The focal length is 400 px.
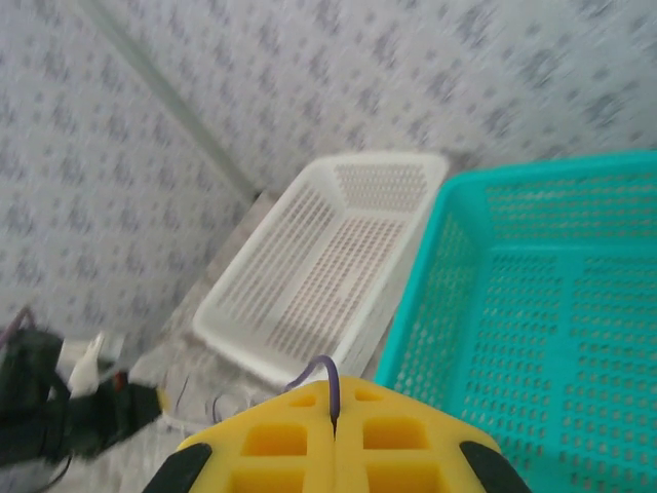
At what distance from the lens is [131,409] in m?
0.440

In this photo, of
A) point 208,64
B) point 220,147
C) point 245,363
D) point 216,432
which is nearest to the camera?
point 216,432

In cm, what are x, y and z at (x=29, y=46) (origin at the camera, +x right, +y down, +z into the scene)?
(-48.3, -32.2, 63.8)

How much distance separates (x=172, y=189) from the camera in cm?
83.9

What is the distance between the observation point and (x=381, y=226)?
0.642 m

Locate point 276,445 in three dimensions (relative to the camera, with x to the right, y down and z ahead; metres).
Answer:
(-0.010, 0.036, 0.073)

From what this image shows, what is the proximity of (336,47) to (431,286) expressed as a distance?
35.0 cm

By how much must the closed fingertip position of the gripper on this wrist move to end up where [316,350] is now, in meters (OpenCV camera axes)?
(-0.019, 0.105, 0.451)

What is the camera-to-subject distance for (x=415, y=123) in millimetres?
586

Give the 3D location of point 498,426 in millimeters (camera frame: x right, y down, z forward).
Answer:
(161, 172, 381)

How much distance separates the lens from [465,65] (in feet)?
1.570

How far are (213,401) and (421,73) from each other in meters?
0.539

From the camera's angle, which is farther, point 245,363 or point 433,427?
point 245,363

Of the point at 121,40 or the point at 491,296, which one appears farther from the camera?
the point at 121,40

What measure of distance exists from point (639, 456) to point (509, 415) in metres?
0.098

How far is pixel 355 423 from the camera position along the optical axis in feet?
0.229

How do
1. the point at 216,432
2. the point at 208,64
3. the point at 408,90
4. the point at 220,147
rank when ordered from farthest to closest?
the point at 220,147 → the point at 208,64 → the point at 408,90 → the point at 216,432

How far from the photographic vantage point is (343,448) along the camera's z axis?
2.45 inches

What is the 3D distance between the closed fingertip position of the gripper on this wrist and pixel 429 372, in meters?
0.338

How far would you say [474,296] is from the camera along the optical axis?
0.476 meters

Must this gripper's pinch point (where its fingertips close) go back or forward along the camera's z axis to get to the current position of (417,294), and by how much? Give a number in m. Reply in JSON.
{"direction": "forward", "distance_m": 0.313}

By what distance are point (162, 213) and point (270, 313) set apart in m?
0.368

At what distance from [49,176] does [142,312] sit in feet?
0.995

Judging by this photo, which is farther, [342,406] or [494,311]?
[494,311]

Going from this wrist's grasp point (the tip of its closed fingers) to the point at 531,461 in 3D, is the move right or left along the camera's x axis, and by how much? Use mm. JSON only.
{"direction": "right", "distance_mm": 177}

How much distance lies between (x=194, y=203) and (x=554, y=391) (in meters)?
0.755

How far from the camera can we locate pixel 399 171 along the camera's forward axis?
57.6 centimetres
